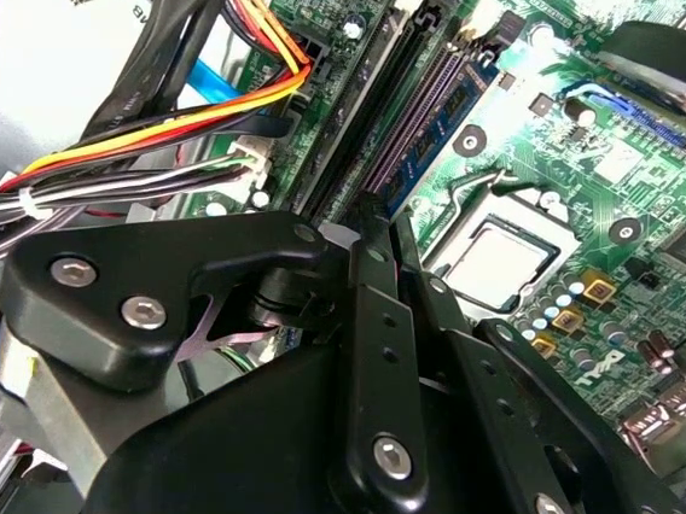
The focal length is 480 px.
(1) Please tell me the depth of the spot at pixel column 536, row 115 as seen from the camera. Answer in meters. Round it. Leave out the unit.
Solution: 0.16
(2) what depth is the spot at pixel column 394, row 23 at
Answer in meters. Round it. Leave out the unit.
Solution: 0.13
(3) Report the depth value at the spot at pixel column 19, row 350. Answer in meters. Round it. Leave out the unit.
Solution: 0.07
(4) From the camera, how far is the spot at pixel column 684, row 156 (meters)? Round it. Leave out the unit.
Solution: 0.17
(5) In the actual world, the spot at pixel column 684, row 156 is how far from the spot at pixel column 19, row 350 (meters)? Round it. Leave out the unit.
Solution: 0.20
